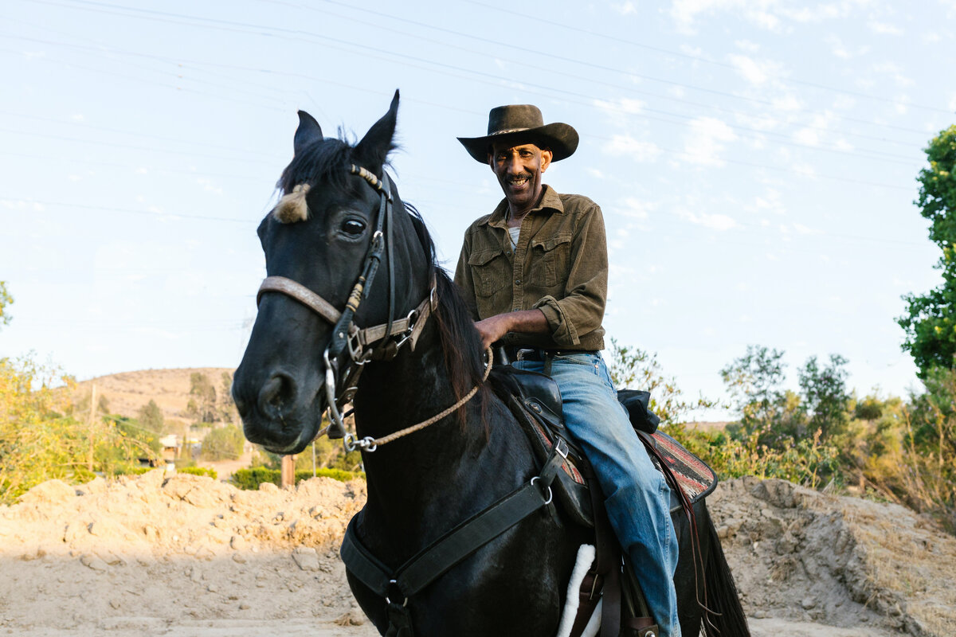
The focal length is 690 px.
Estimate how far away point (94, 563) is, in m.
9.016
